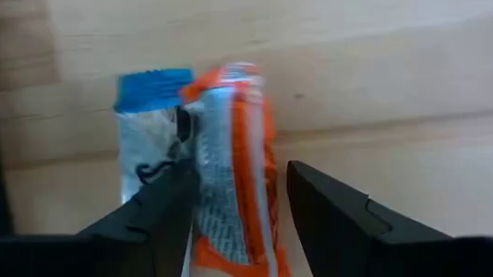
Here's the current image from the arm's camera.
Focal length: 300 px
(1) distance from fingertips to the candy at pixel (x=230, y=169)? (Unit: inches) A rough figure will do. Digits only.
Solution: 1
